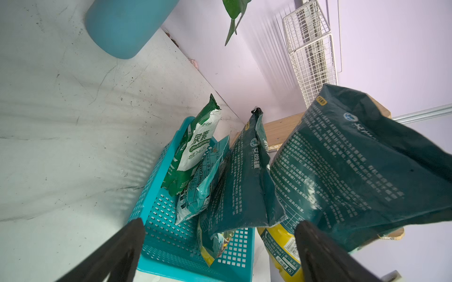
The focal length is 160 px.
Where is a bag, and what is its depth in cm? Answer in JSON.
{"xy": [193, 144], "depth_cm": 28.2}
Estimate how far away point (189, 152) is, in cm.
28.3
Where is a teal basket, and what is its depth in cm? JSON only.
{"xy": [179, 266], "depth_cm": 25.7}
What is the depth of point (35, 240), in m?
0.20
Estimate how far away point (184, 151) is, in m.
0.27
